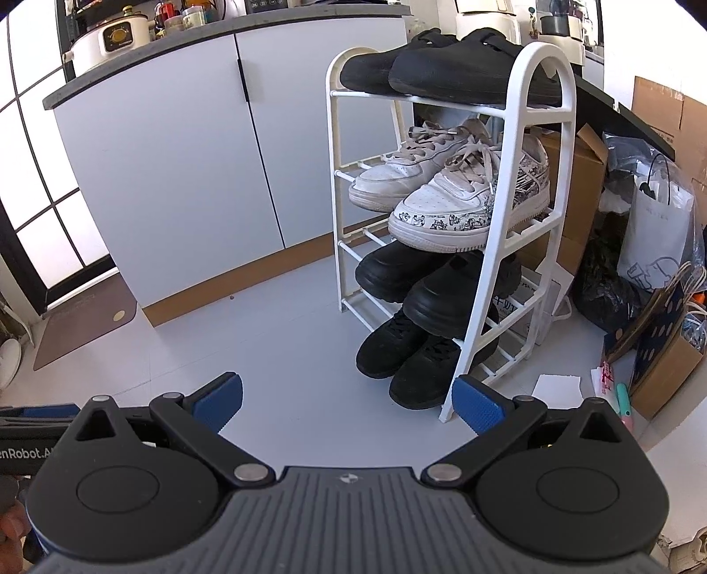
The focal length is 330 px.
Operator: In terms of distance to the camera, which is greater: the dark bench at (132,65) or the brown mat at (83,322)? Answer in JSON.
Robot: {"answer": "brown mat"}
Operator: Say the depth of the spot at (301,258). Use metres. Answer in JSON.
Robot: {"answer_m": 1.035}
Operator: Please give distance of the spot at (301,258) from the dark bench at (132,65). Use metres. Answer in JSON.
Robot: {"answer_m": 0.775}
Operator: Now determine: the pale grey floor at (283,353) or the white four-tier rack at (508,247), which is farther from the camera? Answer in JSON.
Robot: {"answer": "pale grey floor"}
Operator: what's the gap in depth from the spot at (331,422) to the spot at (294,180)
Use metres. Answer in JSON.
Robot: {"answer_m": 0.234}
